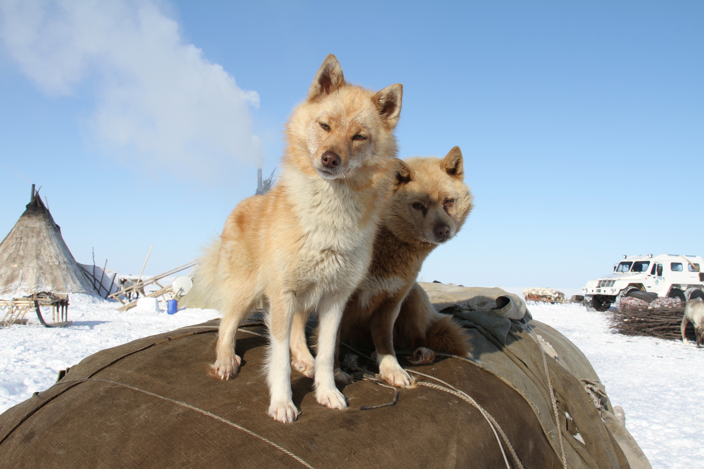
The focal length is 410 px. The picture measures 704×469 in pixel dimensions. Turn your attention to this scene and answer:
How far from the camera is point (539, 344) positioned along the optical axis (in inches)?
152

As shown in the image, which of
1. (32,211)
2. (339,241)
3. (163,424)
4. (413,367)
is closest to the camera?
(163,424)

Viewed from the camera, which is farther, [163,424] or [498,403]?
[498,403]

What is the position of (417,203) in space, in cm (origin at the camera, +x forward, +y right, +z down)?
(352, 56, -27)

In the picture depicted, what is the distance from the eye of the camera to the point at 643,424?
5.60 m

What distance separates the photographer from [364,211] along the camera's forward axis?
2.66m

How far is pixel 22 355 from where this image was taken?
281 inches

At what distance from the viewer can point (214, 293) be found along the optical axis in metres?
3.22

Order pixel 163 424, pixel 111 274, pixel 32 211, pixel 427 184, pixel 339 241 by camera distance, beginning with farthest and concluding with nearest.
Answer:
pixel 111 274
pixel 32 211
pixel 427 184
pixel 339 241
pixel 163 424

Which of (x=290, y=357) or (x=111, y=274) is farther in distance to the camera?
(x=111, y=274)

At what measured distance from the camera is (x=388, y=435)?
2.12m

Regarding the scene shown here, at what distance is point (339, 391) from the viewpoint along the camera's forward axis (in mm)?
2461

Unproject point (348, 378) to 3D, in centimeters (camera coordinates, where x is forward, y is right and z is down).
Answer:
(271, -2, 96)

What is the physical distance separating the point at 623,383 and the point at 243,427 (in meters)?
8.35

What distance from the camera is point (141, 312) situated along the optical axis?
1580 cm

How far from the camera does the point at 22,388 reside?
5387mm

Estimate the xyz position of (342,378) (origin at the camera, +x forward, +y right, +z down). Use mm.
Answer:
(2662, -59, 943)

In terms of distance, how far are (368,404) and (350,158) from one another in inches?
58.6

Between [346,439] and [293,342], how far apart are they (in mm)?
1030

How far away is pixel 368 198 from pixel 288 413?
4.53 ft

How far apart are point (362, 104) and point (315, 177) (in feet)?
2.19

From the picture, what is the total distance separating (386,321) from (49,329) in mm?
11001

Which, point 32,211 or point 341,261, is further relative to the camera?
point 32,211
